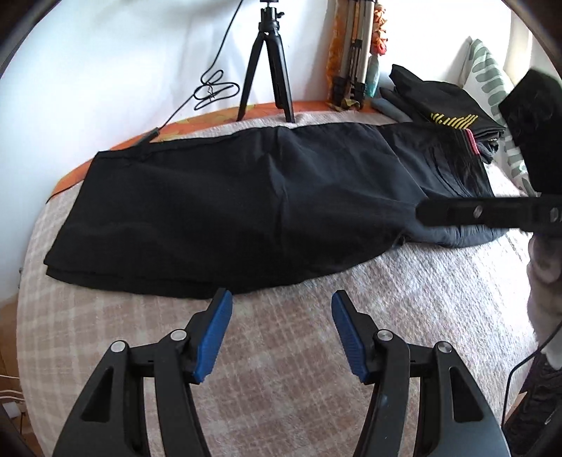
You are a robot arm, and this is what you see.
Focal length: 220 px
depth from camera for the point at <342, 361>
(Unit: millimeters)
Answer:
132 mm or so.
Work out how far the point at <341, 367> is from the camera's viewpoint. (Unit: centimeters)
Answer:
It's about 13.0 cm away.
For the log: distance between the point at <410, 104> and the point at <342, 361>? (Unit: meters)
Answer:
My estimate is 0.473 m.
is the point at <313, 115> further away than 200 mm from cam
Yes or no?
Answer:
yes
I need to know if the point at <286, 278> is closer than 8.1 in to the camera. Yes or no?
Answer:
yes
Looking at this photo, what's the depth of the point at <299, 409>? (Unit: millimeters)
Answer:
Estimated at 112 mm.
